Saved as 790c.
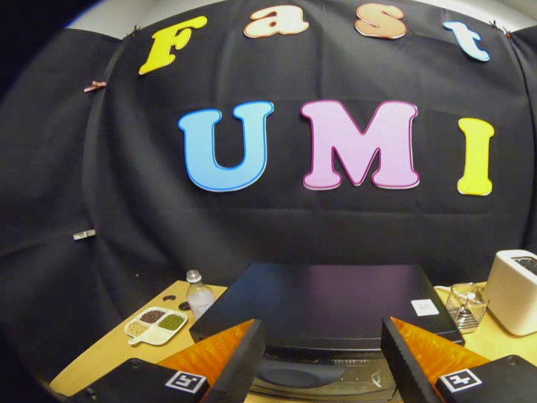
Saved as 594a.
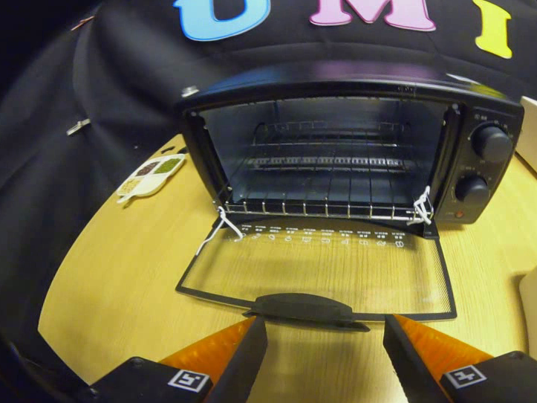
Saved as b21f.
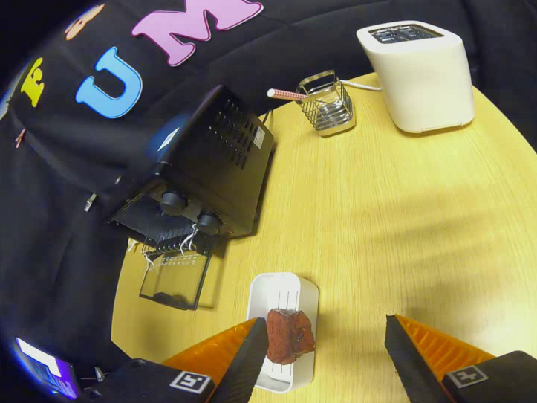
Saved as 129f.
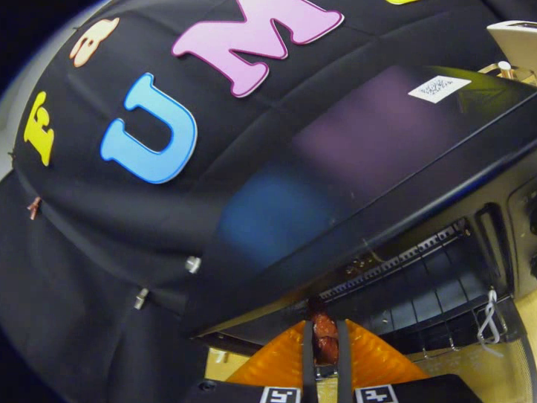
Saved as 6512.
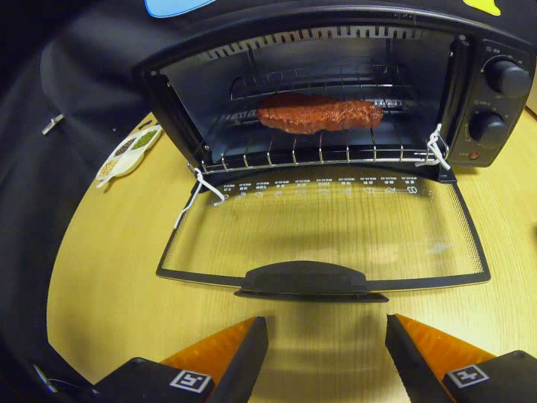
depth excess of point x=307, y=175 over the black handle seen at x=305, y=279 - 2.9 inches
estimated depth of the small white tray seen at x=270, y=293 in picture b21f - 11.1 inches
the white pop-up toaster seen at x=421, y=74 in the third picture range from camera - 7.9 inches
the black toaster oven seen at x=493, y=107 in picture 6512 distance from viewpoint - 4.9 inches
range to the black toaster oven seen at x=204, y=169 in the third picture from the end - 12.9 inches
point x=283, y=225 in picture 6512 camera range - 9.2 inches
